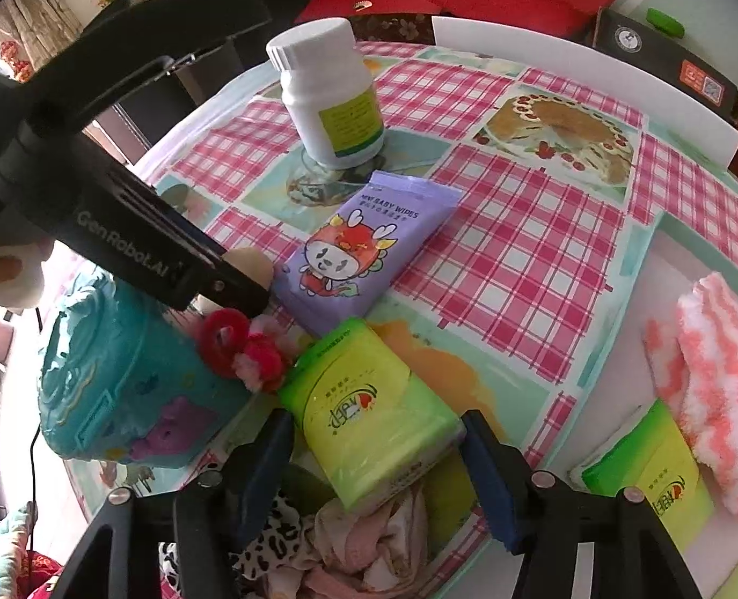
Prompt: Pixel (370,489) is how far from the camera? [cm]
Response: 8.6

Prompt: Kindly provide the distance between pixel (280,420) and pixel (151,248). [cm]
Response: 6.7

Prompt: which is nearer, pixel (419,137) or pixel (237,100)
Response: pixel (419,137)

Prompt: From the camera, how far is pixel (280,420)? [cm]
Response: 9.9

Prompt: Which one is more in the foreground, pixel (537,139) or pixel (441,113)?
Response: pixel (537,139)

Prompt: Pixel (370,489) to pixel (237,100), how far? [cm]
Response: 41.5

